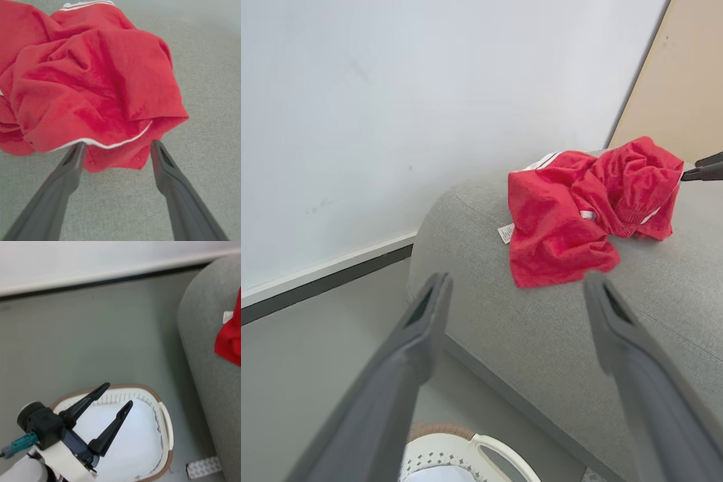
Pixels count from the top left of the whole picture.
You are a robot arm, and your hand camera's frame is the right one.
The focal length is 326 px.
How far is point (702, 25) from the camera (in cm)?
118.8
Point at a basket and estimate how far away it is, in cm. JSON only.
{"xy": [457, 448], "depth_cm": 39.4}
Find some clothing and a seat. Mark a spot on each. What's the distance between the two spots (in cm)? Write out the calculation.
Clothing: at (590, 208), depth ≈ 40.8 cm
Seat: at (684, 300), depth ≈ 40.0 cm
Gap in the image plane ≈ 16.3 cm
Depth gap = 40.8 − 40.0 = 0.8 cm
Distance = √(gap in the image plane² + depth gap²) = √(16.3² + 0.8²) = 16.3 cm
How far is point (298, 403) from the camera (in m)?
0.49
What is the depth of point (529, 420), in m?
0.57
